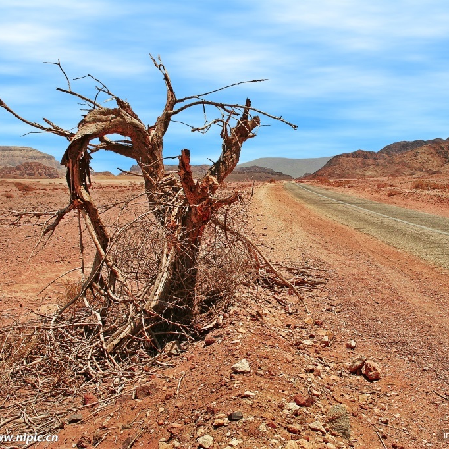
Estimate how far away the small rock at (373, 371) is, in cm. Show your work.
Endpoints: (370, 360), (370, 380)
Actual span ≈ 18.5 cm
Span in pixels = 380 − 360 = 20 px
Focal length ≈ 430 px
Distance from the camera = focal length × actual span ÷ span in pixels = 430 × 18.5 ÷ 20 = 397.8 cm
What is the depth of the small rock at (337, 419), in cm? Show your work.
Endpoints: (341, 403), (345, 438)
Actual span ≈ 25.4 cm
Span in pixels = √((345 − 341)² + (438 − 403)²) = 35 px
Distance from the camera = focal length × actual span ÷ span in pixels = 430 × 25.4 ÷ 35 = 312.1 cm
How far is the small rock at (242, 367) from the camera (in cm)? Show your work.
Endpoints: (231, 367), (250, 367)
Actual span ≈ 16.3 cm
Span in pixels = 250 − 231 = 19 px
Distance from the camera = focal length × actual span ÷ span in pixels = 430 × 16.3 ÷ 19 = 368.9 cm
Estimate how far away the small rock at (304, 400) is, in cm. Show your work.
Endpoints: (293, 397), (315, 402)
Actual span ≈ 17.3 cm
Span in pixels = √((315 − 293)² + (402 − 397)²) = 23 px
Distance from the camera = focal length × actual span ÷ span in pixels = 430 × 17.3 ÷ 23 = 323.4 cm
